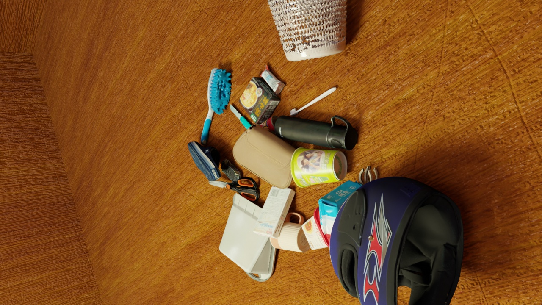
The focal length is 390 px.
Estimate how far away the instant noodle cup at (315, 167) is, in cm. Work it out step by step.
Edge pixels: (290, 167), (347, 167)
Real size parallel to the image plane ~ 15.2 cm
Size in the image = 347 - 290 = 57 px
Distance from the camera = focal length * real size / size in the image = 390 * 15.2 / 57 = 104.0 cm
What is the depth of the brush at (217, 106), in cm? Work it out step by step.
Edge pixels: (214, 68), (204, 144)
Real size parallel to the image plane ~ 27.9 cm
Size in the image = sqrt((214 - 204)**2 + (144 - 68)**2) = 77 px
Distance from the camera = focal length * real size / size in the image = 390 * 27.9 / 77 = 141.3 cm
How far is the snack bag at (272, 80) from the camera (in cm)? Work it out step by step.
Edge pixels: (263, 71), (281, 90)
Real size parallel to the image plane ~ 8.2 cm
Size in the image = sqrt((281 - 263)**2 + (90 - 71)**2) = 26 px
Distance from the camera = focal length * real size / size in the image = 390 * 8.2 / 26 = 123.0 cm
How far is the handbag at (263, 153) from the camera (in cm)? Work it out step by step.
Edge pixels: (234, 144), (292, 180)
Real size parallel to the image plane ~ 20.2 cm
Size in the image = sqrt((292 - 234)**2 + (180 - 144)**2) = 68 px
Distance from the camera = focal length * real size / size in the image = 390 * 20.2 / 68 = 115.9 cm
